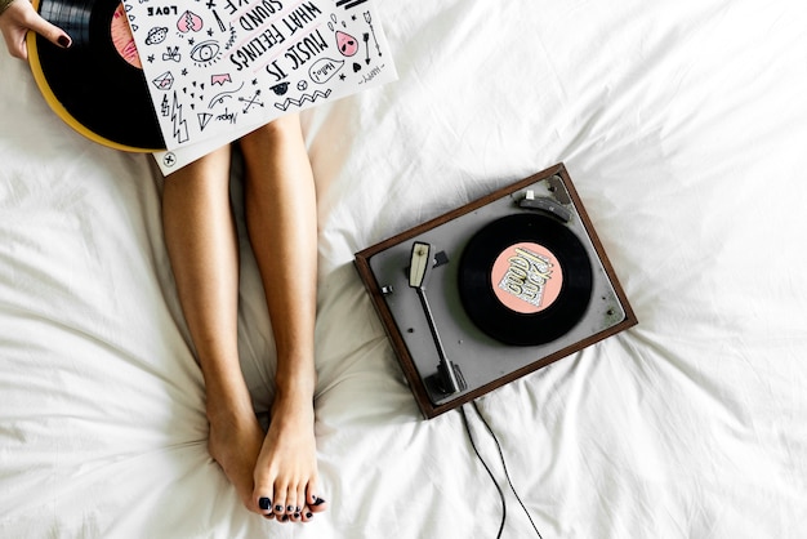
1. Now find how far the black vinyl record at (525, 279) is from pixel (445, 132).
0.23m
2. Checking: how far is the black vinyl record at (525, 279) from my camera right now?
1.53m
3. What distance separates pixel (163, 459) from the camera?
1.49m
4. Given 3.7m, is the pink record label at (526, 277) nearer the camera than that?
yep
